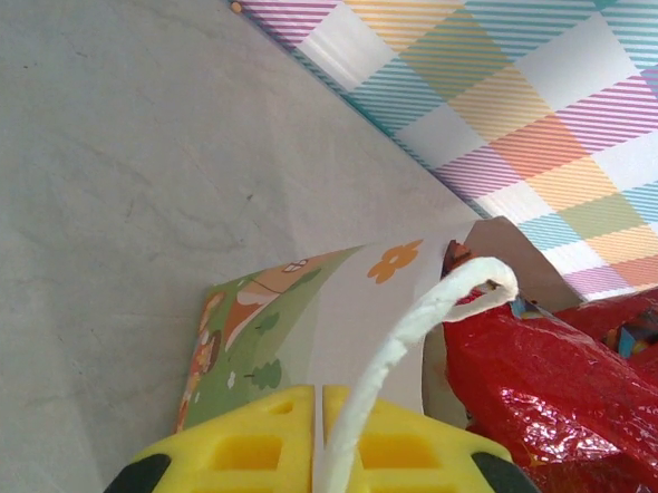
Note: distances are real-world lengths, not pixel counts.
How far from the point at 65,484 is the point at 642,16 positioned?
604 millimetres

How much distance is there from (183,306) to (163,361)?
46 millimetres

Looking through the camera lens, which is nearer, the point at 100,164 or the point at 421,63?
the point at 100,164

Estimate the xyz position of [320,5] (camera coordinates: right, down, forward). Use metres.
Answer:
(-0.009, -0.261, 0.467)

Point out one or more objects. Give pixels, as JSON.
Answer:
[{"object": "twisted white handle", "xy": [412, 330]}]

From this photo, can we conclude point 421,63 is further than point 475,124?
No

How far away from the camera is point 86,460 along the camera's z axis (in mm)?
289

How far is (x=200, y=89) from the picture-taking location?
1.360 ft

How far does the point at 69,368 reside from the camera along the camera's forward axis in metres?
0.295

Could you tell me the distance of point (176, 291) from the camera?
1.166ft

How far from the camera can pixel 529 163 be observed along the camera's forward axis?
594 mm

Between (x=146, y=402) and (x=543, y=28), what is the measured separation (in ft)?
1.628

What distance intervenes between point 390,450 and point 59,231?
31.9 centimetres

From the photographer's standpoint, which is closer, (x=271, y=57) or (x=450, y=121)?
(x=271, y=57)

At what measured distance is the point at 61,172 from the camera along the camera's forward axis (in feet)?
1.051

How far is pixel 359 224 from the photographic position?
0.508m

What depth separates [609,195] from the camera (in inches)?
24.06

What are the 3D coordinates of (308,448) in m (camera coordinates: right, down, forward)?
(-0.003, 0.030, 0.065)
